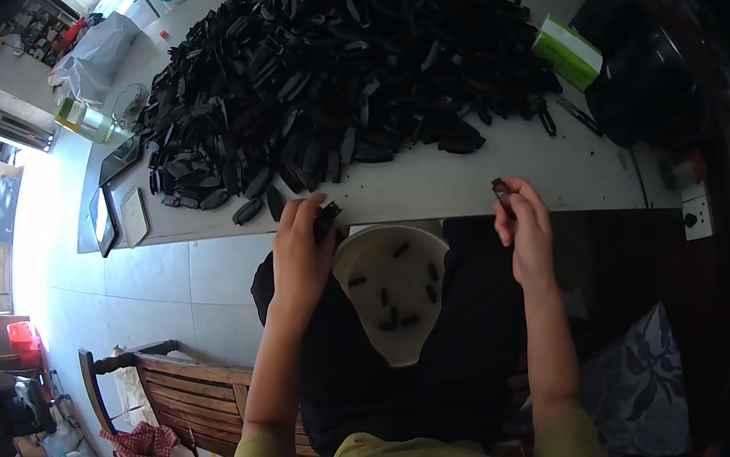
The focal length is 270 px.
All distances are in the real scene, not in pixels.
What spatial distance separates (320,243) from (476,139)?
9.51 inches

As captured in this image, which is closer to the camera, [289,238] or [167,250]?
[289,238]

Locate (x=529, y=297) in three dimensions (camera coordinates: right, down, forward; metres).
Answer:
(0.187, 0.075, 0.262)

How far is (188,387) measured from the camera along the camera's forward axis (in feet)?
1.877

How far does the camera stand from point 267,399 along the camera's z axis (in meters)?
0.260

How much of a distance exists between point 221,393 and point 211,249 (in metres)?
0.544

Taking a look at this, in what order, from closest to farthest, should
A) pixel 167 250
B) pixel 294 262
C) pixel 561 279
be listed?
pixel 294 262, pixel 561 279, pixel 167 250

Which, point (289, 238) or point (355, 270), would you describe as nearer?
point (289, 238)

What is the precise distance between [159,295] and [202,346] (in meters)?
0.340

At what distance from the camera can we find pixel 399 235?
2.762 feet

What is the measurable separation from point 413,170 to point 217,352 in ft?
3.302

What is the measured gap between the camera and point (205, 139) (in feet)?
1.182

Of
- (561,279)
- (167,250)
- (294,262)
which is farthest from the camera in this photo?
(167,250)

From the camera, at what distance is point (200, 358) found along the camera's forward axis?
0.884m

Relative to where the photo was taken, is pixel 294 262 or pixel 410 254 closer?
pixel 294 262

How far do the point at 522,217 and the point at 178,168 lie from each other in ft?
1.601

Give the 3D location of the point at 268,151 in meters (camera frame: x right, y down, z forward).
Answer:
(-0.127, -0.102, 0.337)

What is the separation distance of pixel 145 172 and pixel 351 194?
0.407m

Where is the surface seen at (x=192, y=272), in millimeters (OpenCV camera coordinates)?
(-705, 172, 951)

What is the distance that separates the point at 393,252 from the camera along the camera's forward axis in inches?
32.51

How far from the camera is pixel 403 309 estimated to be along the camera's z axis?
81.2 centimetres

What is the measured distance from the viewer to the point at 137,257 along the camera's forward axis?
101.2 centimetres

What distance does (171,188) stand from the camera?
371 millimetres
